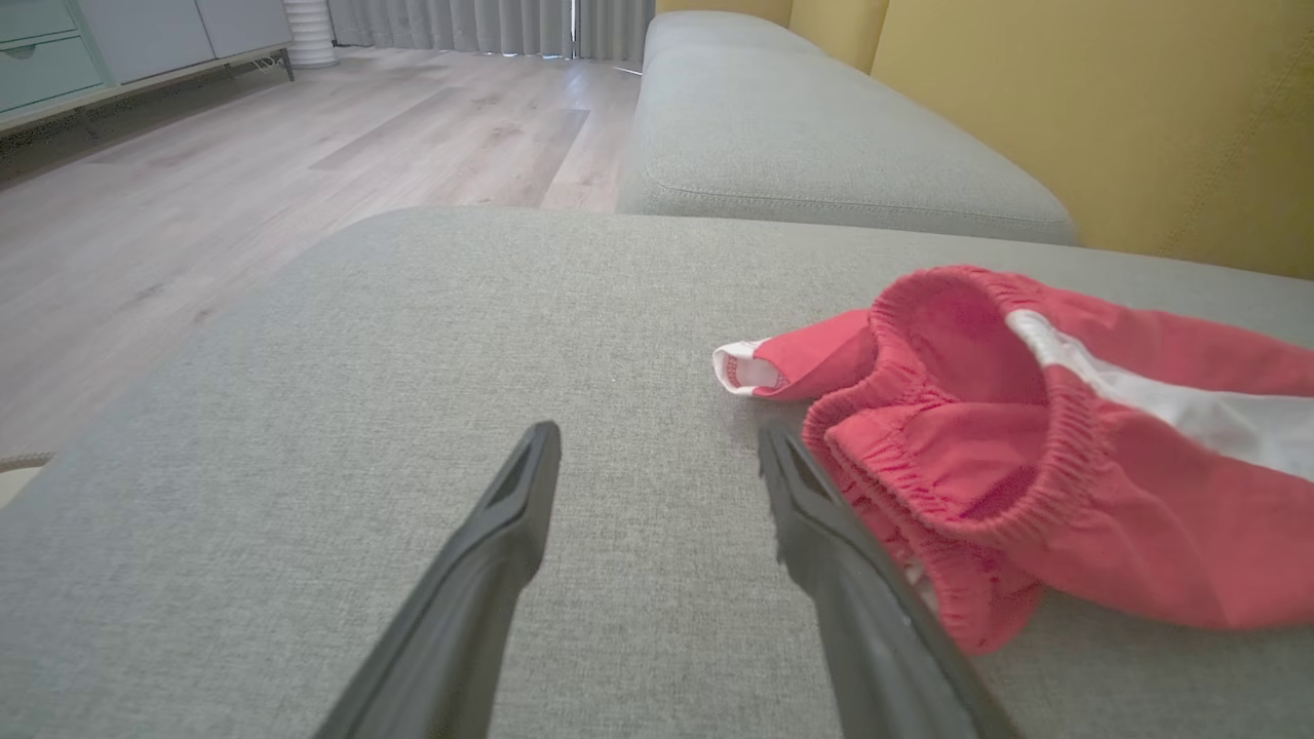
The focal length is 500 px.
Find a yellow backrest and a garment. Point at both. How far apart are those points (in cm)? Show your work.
Yellow backrest: at (1137, 95), depth ≈ 55.5 cm
Garment: at (1060, 437), depth ≈ 12.7 cm
Difference across the image ≈ 58.5 cm
Depth difference = 55.5 - 12.7 = 42.8 cm
Straight-line distance = √(difference across the image² + depth difference²) = √(58.5² + 42.8²) = 72.5 cm
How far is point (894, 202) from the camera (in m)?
0.560
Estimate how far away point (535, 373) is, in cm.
23.4
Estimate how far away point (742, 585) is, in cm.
16.4
